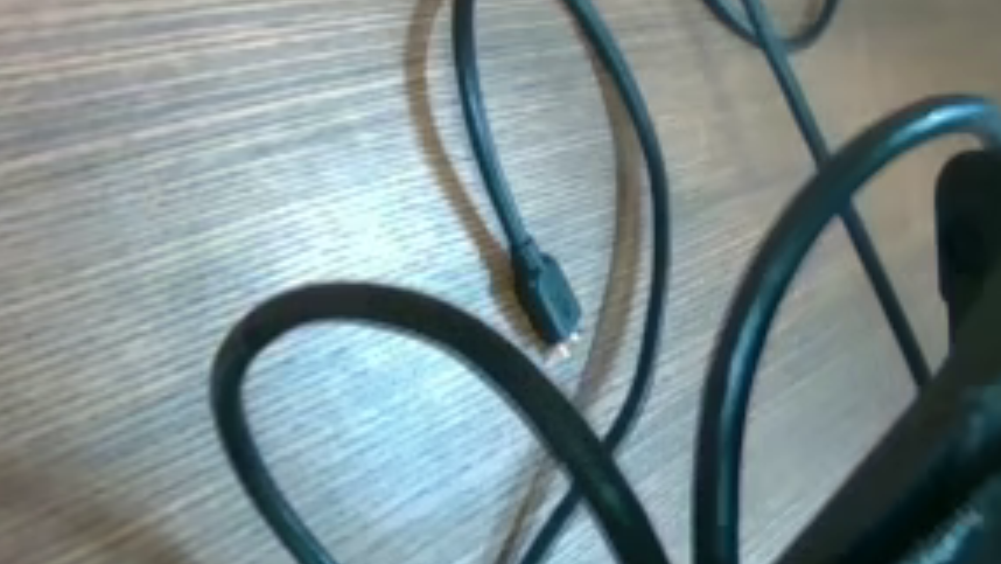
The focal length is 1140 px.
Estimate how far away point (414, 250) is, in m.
0.28
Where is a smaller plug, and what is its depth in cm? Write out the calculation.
Position in the image: (540, 285)
Edge pixels: (517, 251), (573, 340)
Size in the image = √((573 − 517)² + (340 − 251)²) = 105 px
Real size ≈ 2.9 cm
Depth = focal length × real size / size in the image = 1140 × 2.9 / 105 = 31.5 cm
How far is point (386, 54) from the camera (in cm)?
27.7
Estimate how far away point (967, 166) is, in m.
0.14
